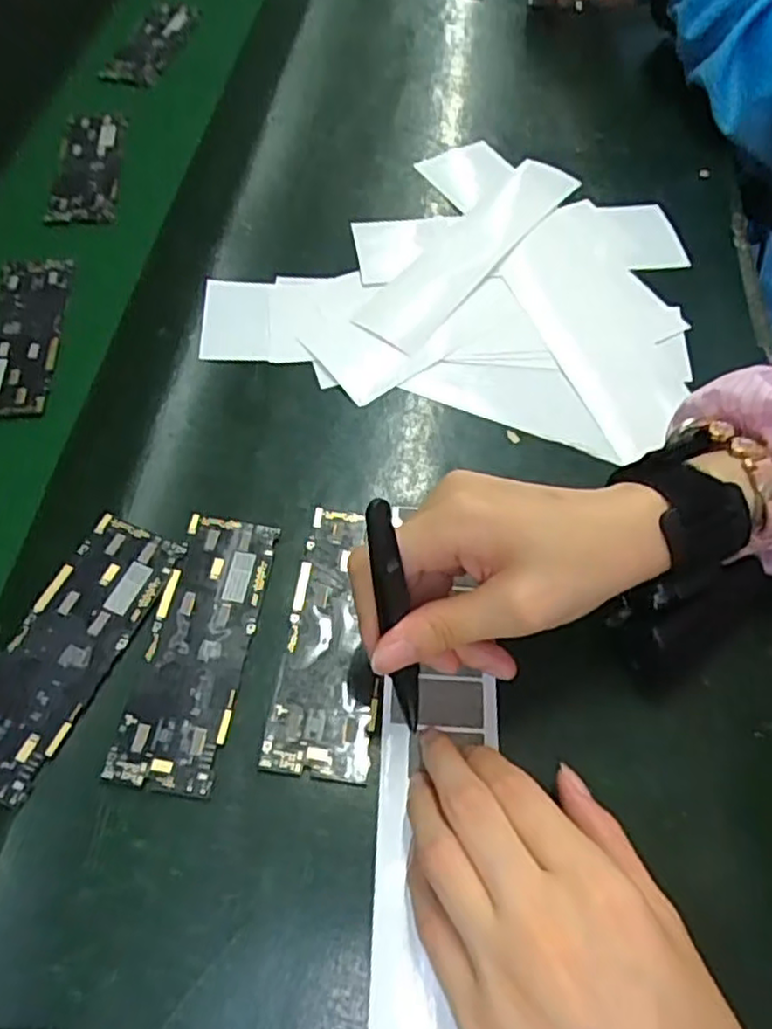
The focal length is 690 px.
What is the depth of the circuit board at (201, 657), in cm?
30.6
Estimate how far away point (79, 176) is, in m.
0.482
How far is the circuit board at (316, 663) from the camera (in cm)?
31.2
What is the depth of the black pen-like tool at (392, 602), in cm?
26.5
